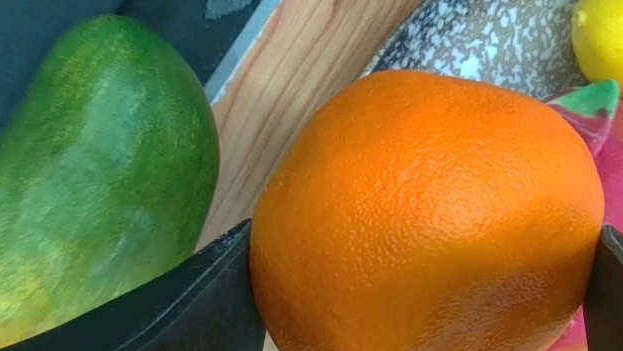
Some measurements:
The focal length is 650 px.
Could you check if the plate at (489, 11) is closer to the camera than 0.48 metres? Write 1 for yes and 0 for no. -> 1
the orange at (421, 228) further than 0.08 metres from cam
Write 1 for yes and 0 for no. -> 1
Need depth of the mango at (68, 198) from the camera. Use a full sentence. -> From the viewpoint of this photo, the mango at (68, 198) is 0.172 metres away.
